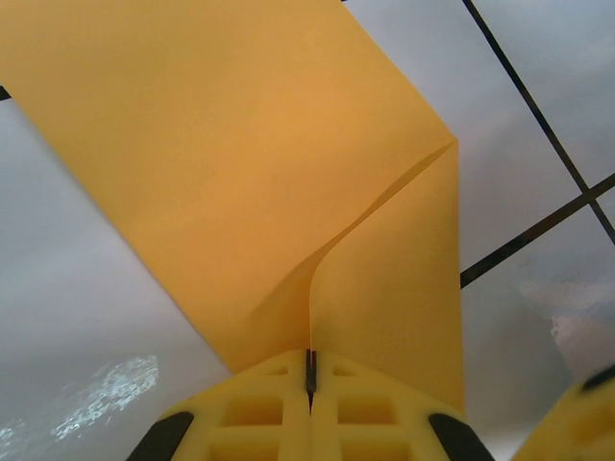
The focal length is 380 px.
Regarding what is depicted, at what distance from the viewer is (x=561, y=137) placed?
0.449ft

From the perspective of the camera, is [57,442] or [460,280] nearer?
[57,442]

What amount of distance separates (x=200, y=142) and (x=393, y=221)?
59 mm

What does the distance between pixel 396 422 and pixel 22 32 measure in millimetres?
128

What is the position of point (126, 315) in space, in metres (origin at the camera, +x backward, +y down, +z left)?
(-0.090, 0.020, 0.043)

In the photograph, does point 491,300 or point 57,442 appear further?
point 491,300

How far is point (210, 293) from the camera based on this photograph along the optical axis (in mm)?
96

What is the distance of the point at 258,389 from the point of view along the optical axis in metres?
0.07

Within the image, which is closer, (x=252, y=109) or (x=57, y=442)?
(x=57, y=442)

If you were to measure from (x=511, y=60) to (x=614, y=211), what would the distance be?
66 millimetres

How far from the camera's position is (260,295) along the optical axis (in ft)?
0.32

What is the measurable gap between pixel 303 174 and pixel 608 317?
11.1cm

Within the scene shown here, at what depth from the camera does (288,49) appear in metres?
0.12

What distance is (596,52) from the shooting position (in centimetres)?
15.2

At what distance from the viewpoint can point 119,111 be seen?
100 millimetres

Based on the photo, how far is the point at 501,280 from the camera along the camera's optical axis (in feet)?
0.39

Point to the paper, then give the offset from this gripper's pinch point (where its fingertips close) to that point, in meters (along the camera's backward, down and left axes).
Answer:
(241, 144), offset (-0.013, -0.059, 0.019)

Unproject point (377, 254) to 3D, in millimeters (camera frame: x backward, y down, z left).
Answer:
(-107, 6, -20)
